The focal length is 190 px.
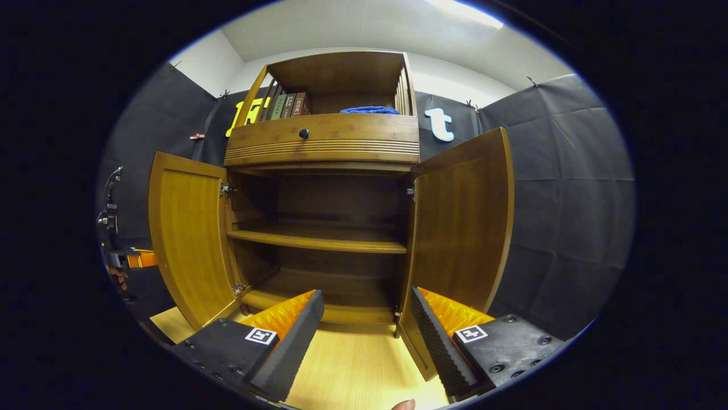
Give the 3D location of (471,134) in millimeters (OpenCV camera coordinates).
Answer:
(762, -607, 1046)

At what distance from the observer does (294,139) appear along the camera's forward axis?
0.405 meters

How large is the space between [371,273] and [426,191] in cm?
62.5

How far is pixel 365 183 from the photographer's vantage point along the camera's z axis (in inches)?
30.92

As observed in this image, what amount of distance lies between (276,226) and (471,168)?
25.86 inches

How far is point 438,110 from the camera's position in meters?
1.012

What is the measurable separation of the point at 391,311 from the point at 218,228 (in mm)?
635

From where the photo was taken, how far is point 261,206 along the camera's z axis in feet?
2.086

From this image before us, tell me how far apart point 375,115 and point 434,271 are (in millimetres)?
427

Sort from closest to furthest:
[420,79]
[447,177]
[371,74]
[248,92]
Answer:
[447,177]
[248,92]
[371,74]
[420,79]

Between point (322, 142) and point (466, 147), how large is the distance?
1.070 feet

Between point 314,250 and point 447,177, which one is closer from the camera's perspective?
point 447,177

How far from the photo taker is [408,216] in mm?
465

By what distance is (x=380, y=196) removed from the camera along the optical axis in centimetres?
79.0

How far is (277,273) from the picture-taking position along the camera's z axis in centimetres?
77.2

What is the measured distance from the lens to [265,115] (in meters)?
0.555

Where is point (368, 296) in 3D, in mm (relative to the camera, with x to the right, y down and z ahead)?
(11, 395, 651)

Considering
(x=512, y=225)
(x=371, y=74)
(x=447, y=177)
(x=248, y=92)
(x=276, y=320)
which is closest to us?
(x=276, y=320)

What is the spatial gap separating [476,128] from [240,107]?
164.1 centimetres

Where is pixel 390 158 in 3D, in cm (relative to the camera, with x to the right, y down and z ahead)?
(5.8, -13.7, 40.9)

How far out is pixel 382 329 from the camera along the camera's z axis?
1.735ft

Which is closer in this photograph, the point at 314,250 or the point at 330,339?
the point at 330,339

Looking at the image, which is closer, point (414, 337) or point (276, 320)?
point (276, 320)
